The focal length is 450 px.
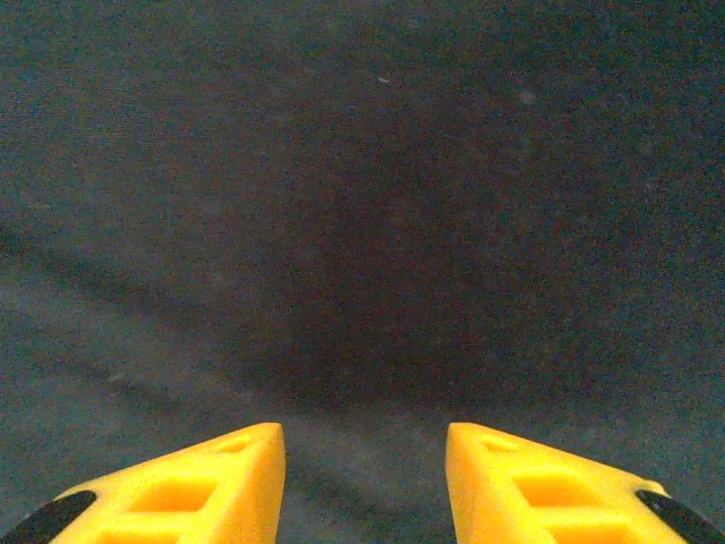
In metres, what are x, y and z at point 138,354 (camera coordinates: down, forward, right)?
(0.021, 0.120, -0.061)

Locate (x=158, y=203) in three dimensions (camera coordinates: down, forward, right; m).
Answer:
(-0.019, 0.115, -0.053)

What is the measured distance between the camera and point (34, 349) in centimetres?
12.1

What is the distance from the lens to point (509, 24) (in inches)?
4.17

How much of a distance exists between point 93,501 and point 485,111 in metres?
0.109

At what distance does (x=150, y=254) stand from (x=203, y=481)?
67 mm

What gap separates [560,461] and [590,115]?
8.1cm

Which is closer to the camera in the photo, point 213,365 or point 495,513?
point 495,513

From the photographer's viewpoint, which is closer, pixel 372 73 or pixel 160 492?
pixel 160 492

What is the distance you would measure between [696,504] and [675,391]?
0.031m

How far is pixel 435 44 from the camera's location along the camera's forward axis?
0.107 m

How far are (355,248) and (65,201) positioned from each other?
0.255ft

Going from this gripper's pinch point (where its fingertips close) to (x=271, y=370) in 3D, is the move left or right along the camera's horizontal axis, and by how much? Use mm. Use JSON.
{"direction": "left", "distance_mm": 25}

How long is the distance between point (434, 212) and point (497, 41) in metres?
0.044

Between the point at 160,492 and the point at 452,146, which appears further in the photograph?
the point at 452,146

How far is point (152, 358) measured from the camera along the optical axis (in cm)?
12.0

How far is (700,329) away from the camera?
0.363ft

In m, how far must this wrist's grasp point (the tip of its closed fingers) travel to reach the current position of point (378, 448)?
0.028

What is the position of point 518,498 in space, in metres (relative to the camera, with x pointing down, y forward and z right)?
(0.031, 0.062, 0.022)

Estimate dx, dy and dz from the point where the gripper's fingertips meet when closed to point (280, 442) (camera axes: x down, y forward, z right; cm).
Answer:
(-0.2, -0.4, -1.7)

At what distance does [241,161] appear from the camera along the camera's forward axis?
0.371 feet

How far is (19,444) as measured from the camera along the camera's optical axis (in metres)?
0.125

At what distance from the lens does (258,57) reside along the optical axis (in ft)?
0.361

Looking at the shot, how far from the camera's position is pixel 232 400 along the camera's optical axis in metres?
0.120

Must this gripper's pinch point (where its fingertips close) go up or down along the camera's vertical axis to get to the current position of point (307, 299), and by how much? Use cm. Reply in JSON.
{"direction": "up", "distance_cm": 2.9}
